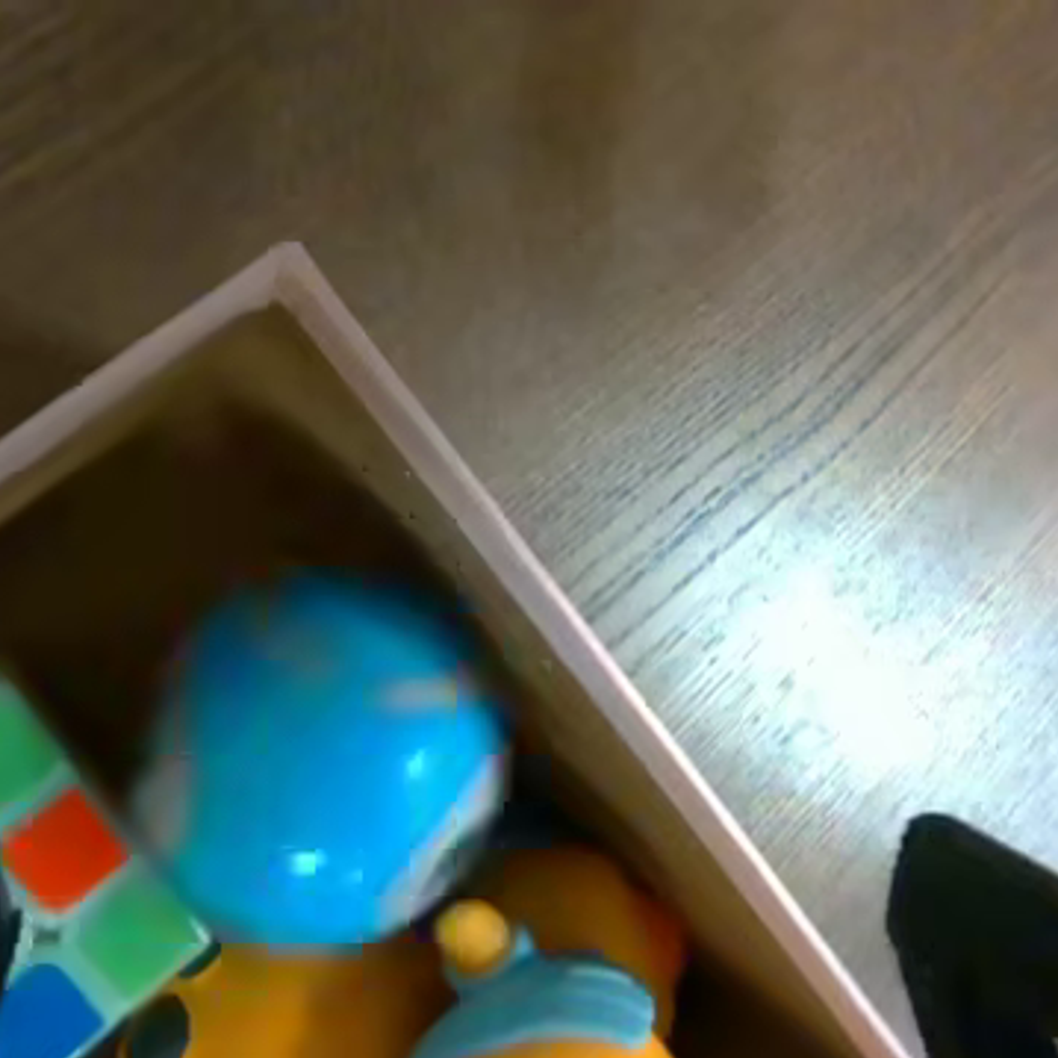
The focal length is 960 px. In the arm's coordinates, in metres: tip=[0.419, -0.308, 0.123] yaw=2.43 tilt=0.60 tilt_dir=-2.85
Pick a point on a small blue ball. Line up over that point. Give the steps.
Small blue ball: pixel (316, 800)
Where the gripper would land: (314, 749)
Error right in the image ≈ 0.000 m
Error up in the image ≈ -0.008 m
Image right, in the arm's axes = (cos(yaw), sin(yaw)) = (cos(2.43), sin(2.43)) = (-0.757, 0.653)
Image up, in the arm's axes = (-sin(yaw), cos(yaw)) = (-0.653, -0.757)
Move = error right × image right + error up × image up = 0.000 × (-0.757, 0.653) + (-0.008) × (-0.653, -0.757) = (0.005, 0.006) m
New position = tip + move = (0.419, -0.308) + (0.005, 0.006) = (0.424, -0.302) m
Distance to move = √(0.005² + 0.006²) = 0.008 m
Lined up to begin with (within 0.02 m)? 0.008 < 0.02, so yes
